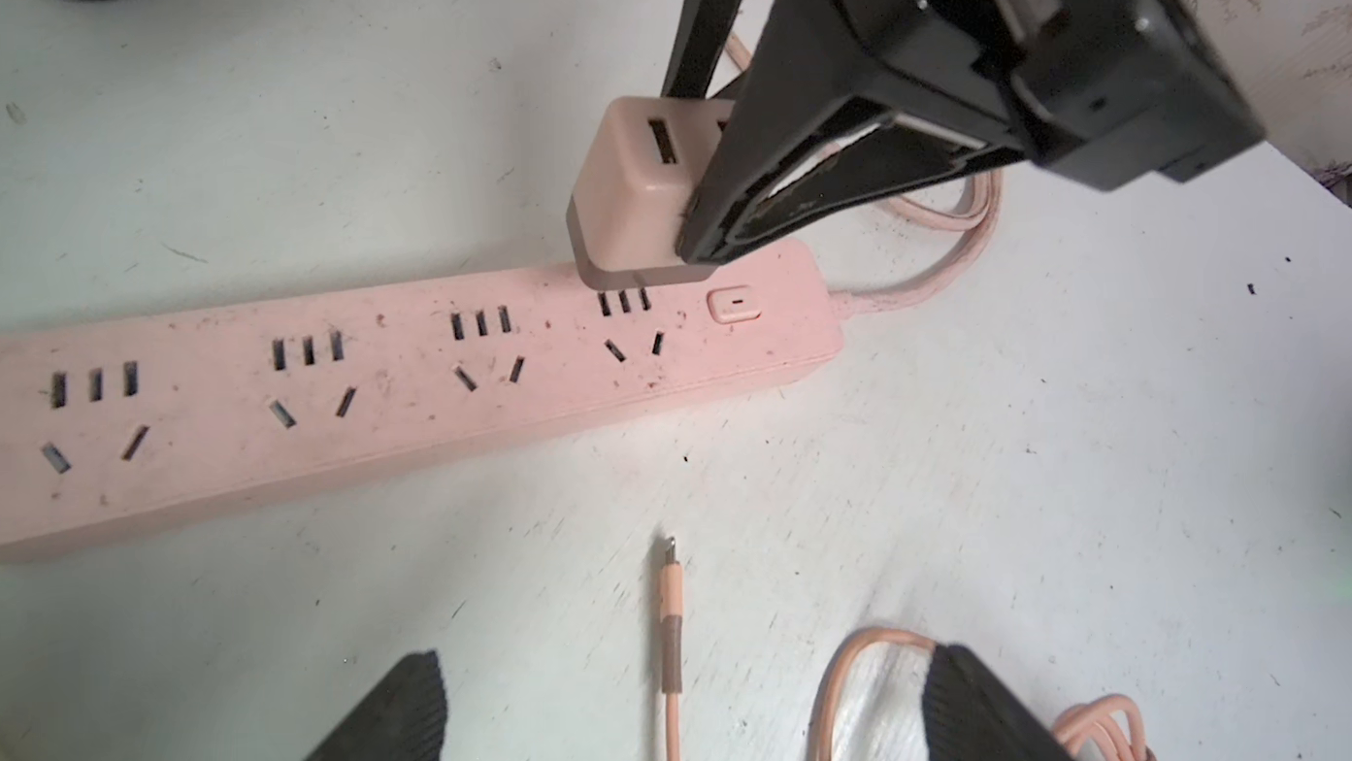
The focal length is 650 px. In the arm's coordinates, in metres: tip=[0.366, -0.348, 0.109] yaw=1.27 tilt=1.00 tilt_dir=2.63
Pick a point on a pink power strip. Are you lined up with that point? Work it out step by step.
Pink power strip: pixel (101, 432)
Spot straight below the gripper: (582, 686)
Offset right in the picture ≈ -0.114 m
Offset up in the picture ≈ 0.047 m
Picture right, in the arm's axes = (cos(yaw), sin(yaw)) = (cos(1.27), sin(1.27)) = (0.296, 0.955)
Picture up, in the arm's axes = (-sin(yaw), cos(yaw)) = (-0.955, 0.296)
Move = offset right * picture right + offset up * picture up = -0.114 * (0.296, 0.955) + 0.047 * (-0.955, 0.296) = (-0.079, -0.095) m
Target = tip + move = (0.366, -0.348) + (-0.079, -0.095) = (0.287, -0.443) m
Distance to move = sqrt((-0.079)^2 + (-0.095)^2) = 0.124 m
Lined up (within 0.02 m)? 0.124 >= 0.02, so no
